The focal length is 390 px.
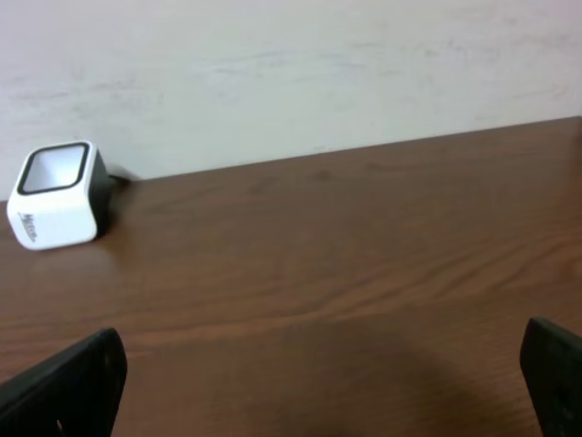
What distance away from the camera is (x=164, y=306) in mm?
362

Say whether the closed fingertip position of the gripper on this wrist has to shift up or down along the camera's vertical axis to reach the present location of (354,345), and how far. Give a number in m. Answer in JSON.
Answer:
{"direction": "down", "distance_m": 0.061}

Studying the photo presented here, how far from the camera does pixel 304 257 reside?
393 mm

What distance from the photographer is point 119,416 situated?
0.272 meters

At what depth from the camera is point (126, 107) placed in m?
0.558

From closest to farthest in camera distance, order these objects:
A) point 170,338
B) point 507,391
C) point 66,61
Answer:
1. point 507,391
2. point 170,338
3. point 66,61

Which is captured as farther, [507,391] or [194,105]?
[194,105]

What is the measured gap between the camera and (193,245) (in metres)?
0.440

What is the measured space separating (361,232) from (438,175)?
0.163 meters

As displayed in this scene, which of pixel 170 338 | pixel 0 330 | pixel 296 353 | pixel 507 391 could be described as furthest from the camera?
pixel 0 330

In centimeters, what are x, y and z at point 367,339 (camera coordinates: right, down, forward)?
(5.9, 9.2, 29.7)

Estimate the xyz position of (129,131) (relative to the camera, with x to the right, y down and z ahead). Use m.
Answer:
(-0.230, -0.124, 0.576)

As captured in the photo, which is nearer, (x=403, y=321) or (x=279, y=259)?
(x=403, y=321)

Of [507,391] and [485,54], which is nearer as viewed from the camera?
[507,391]

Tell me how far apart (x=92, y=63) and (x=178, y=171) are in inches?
7.05

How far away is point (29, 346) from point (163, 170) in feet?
1.060

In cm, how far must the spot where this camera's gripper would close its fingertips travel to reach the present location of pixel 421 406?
19.0

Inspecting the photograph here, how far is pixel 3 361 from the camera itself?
33.3 cm

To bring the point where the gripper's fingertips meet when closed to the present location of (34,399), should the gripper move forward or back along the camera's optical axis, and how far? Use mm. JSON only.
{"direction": "back", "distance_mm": 25}

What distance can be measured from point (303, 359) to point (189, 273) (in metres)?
0.162

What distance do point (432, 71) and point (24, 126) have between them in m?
0.582

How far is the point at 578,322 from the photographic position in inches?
11.03

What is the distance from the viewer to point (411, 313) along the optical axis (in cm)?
31.2

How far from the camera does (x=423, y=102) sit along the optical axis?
1.926ft

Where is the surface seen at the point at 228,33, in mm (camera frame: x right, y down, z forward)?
(-81, -244, 522)

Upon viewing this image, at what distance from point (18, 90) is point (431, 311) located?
578 mm

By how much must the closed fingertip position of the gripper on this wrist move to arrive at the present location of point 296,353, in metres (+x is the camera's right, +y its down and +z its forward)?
(-0.001, 0.067, 0.200)
